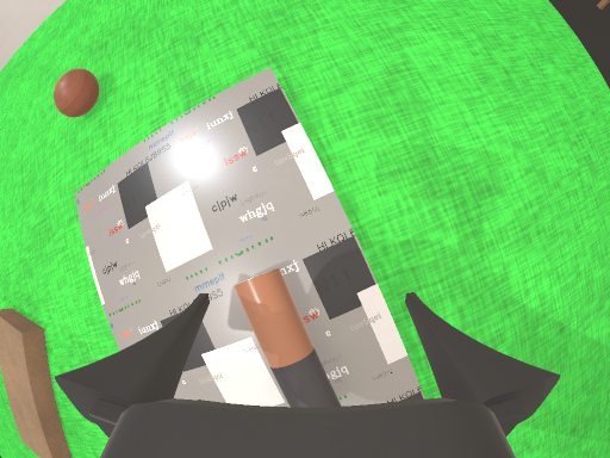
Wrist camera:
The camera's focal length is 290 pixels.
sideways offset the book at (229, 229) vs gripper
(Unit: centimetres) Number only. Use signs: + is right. -3.7
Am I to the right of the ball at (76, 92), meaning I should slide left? Yep
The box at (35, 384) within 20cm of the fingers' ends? Nope
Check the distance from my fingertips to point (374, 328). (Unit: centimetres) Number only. 3.9
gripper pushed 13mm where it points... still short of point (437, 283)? Yep
